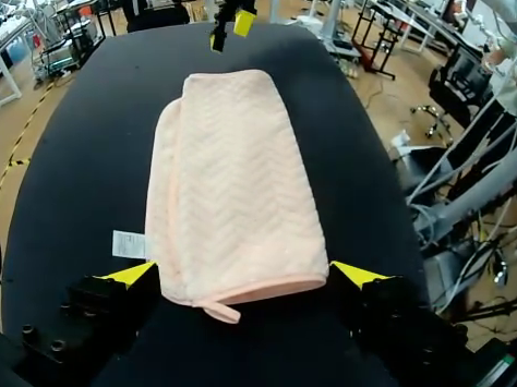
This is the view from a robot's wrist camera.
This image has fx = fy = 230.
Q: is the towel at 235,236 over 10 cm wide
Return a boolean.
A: True
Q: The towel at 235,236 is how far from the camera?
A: 23 cm
